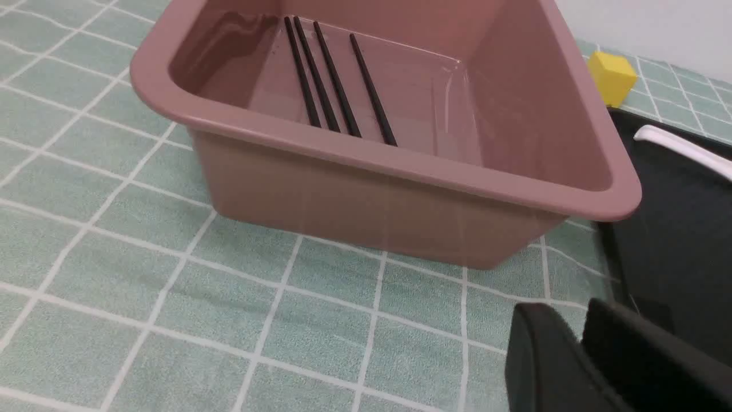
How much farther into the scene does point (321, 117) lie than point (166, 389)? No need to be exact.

Estimated 15cm.

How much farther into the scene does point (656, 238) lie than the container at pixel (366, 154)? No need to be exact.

Estimated 16cm.

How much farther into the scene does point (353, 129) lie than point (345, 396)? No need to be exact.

Estimated 13cm.

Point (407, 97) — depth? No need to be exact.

39cm.

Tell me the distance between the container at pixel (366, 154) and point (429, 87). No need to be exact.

It comes to 23cm.

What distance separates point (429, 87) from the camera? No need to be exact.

41cm.

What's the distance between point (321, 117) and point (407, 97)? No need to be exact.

Close to 8cm.

